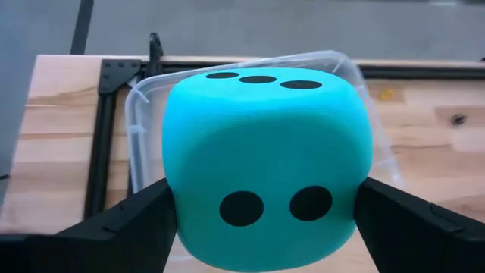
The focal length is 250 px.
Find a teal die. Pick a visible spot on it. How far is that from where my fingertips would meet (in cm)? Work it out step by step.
Where the fingertips would meet: at (267, 181), depth ≈ 11.0 cm
Teal die: at (267, 135), depth ≈ 7.7 cm
Forward = object depth - fingertip depth = 7.7 - 11.0 = -3.3 cm
Right of the fingertips ≈ -0.3 cm
Down from the fingertips ≈ -2.0 cm
Distance = sqrt(forward^2 + right^2 + down^2) = sqrt((-3.3)^2 + (-0.3)^2 + (-2.0)^2) = 3.9 cm
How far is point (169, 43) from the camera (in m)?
1.428
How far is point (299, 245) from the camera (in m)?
0.093
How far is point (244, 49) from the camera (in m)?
1.471
